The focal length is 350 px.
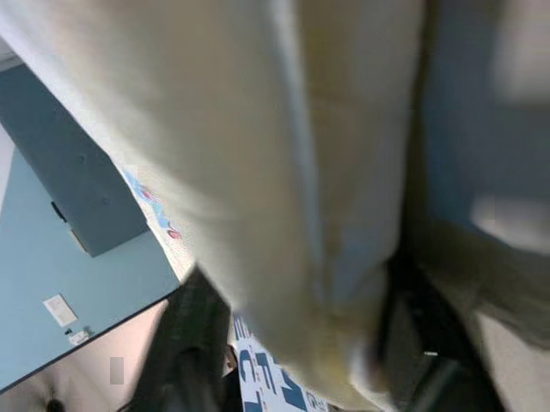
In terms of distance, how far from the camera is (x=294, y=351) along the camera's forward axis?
7.6cm

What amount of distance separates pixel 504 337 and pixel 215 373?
0.223ft

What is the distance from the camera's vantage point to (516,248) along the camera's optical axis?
0.080 m

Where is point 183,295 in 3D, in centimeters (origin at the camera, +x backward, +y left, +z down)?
(-6.9, 1.9, 1.7)

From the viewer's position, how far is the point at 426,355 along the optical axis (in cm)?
6.9

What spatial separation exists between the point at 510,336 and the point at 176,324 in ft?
0.253

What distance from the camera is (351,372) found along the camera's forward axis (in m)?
0.087

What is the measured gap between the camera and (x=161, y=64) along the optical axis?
72mm

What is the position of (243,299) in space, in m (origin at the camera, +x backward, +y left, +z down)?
(-0.069, 0.007, 0.018)

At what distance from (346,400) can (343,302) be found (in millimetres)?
41

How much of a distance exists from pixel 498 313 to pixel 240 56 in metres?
0.084

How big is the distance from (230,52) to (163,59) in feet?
0.046

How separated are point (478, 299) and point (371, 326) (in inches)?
1.05

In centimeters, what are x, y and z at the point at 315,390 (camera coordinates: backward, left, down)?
(-7.7, -0.8, 4.0)

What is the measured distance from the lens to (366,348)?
0.082m

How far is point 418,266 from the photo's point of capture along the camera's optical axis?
7.7cm

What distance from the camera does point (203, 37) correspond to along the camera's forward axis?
0.235 ft

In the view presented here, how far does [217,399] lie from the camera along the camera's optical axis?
74 mm
